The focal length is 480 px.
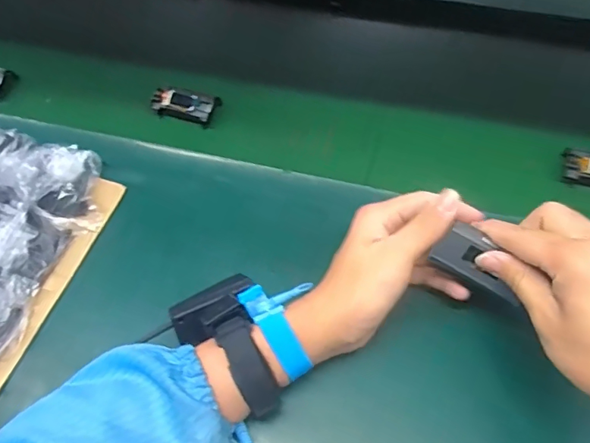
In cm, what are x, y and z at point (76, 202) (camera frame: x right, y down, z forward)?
(-21.0, -1.7, 45.2)

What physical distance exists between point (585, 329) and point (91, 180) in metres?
0.426

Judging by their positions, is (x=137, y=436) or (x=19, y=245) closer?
(x=137, y=436)

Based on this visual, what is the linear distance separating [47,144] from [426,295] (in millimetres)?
393

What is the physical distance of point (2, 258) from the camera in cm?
40.1

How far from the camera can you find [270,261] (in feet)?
1.495

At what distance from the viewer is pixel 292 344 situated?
34.5cm

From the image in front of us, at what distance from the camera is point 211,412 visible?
1.009ft

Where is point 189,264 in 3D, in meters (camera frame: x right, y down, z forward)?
(-0.101, 0.042, 0.458)

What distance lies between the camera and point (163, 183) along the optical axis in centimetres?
47.6

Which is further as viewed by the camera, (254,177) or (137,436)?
(254,177)

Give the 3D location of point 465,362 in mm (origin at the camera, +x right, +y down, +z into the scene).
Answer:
(139, 115, 398)

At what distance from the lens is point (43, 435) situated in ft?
0.965

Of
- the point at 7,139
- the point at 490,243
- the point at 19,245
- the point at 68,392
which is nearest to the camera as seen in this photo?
the point at 68,392

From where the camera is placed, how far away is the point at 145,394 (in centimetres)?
31.5

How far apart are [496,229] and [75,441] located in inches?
12.42

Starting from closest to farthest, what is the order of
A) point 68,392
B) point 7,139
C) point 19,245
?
point 68,392
point 19,245
point 7,139

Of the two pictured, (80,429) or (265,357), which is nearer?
(80,429)

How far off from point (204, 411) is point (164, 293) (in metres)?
0.162

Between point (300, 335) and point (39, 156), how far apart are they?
319 millimetres

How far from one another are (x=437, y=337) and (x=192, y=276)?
226mm

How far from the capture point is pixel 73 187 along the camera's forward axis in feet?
1.492

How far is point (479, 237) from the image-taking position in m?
0.364
